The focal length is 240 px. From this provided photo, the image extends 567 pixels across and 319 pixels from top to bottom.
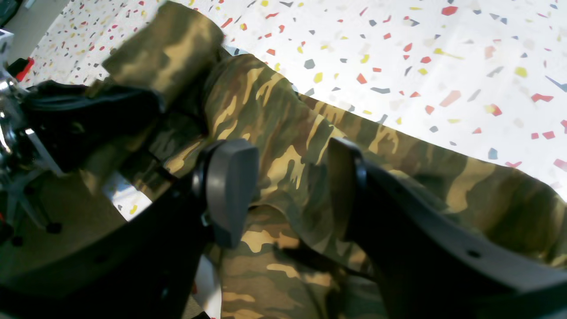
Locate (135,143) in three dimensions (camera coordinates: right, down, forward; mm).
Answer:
(-179, -19, 292)

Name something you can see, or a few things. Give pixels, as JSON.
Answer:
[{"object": "T-shirt", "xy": [274, 115]}]

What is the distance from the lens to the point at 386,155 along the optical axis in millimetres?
221

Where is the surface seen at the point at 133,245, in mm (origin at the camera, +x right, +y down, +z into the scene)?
(-36, 20, 58)

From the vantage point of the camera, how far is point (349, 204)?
0.283 feet

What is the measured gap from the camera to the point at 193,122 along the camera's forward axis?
30.5 cm

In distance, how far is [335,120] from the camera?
0.250m

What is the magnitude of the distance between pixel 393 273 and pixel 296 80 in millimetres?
245

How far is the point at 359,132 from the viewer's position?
0.238m

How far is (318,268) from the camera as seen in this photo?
20.4 cm

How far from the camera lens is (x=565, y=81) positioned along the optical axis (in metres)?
0.204

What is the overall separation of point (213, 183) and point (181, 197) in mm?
10

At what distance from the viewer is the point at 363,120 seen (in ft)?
0.787
